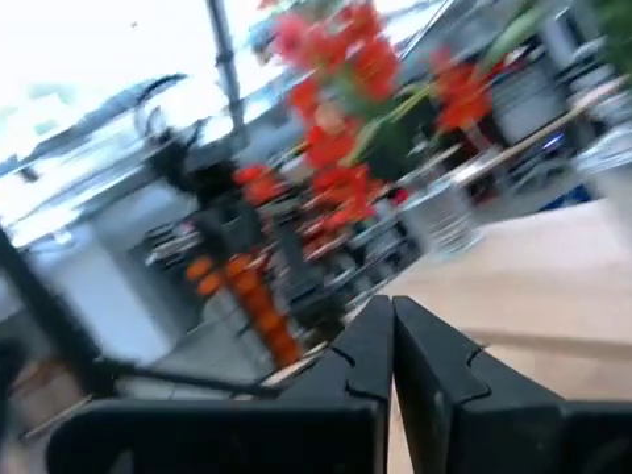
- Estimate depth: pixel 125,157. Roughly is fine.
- 4.02 m
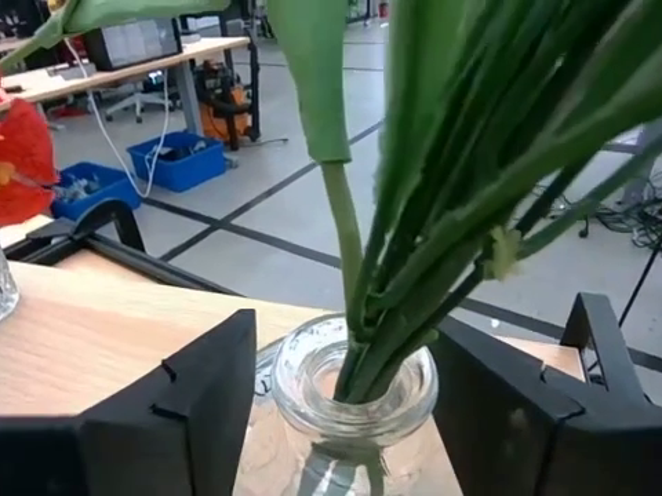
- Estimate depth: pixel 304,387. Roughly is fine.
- 0.10 m
